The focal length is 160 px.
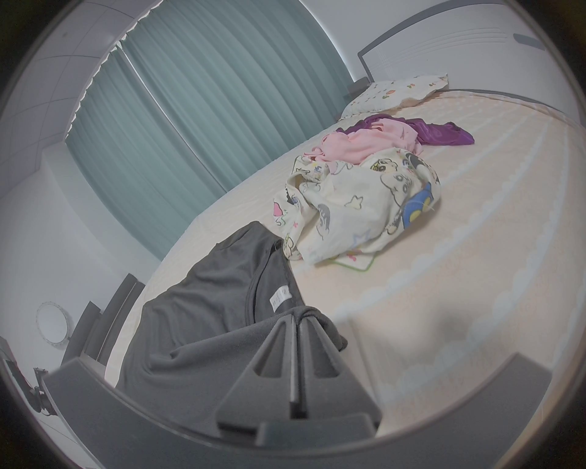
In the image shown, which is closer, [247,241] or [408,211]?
[408,211]

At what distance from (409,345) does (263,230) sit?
279 mm

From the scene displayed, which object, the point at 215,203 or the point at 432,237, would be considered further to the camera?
the point at 215,203

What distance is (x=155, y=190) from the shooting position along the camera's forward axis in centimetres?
147.0

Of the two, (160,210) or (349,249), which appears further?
(160,210)

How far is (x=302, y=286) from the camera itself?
0.597ft

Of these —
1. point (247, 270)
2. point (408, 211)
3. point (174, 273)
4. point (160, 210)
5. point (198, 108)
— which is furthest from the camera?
point (160, 210)

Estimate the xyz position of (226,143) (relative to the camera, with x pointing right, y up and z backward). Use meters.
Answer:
(-0.638, 0.881, -1.328)

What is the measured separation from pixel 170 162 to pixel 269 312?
1925 millimetres

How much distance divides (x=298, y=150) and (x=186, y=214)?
5.149ft

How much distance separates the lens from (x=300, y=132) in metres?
1.362

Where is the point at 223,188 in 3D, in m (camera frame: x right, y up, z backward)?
(-0.742, 0.492, -1.577)

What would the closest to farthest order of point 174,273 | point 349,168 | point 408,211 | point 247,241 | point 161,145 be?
point 408,211 < point 349,168 < point 247,241 < point 174,273 < point 161,145

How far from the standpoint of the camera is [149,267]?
185.6cm

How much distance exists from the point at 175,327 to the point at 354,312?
321mm

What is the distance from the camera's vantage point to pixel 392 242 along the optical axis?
0.157 metres

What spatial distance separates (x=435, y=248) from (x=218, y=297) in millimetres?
292

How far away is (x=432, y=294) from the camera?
0.099 metres

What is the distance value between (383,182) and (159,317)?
20.45 inches

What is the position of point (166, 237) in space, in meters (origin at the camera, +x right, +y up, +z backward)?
(-1.776, -0.039, -1.862)

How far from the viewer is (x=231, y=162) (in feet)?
4.726

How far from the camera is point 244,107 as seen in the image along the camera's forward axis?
116.8 centimetres

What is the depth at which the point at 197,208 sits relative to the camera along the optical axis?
5.497 feet
